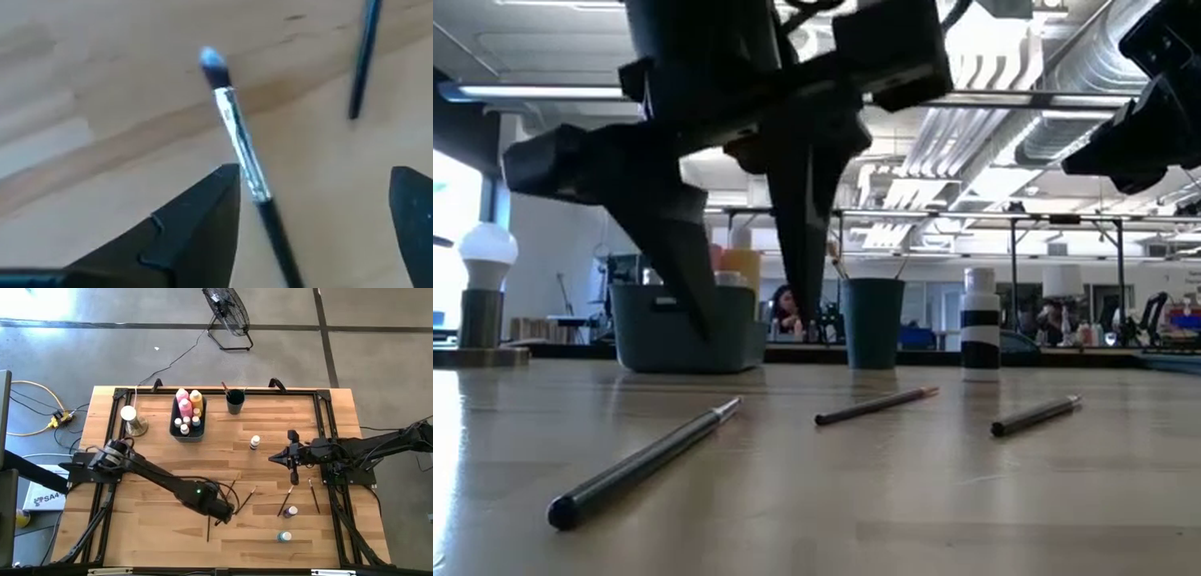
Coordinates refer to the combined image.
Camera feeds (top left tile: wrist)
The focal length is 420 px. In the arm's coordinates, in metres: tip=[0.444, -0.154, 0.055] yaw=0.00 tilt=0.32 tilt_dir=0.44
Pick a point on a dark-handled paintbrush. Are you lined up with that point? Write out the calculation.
Dark-handled paintbrush: at (236, 136)
Going straight down, the gripper lands at: (276, 147)
Error right in the image: about -0.014 m
Error up in the image: about 0.005 m
Image right, in the arm's axes = (cos(yaw), sin(yaw)) = (cos(0.00), sin(0.00)) = (1.000, 0.000)
Image up, in the arm's axes = (-sin(yaw), cos(yaw)) = (0.000, 1.000)
Move = error right * image right + error up * image up = -0.014 * (1.000, 0.000) + 0.005 * (0.000, 1.000) = (-0.014, 0.005) m
New position = tip + move = (0.444, -0.154) + (-0.014, 0.005) = (0.430, -0.149) m
Distance to move = sqrt((-0.014)^2 + 0.005^2) = 0.015 m
Lined up (within 0.02 m)? 0.015 < 0.02, so yes
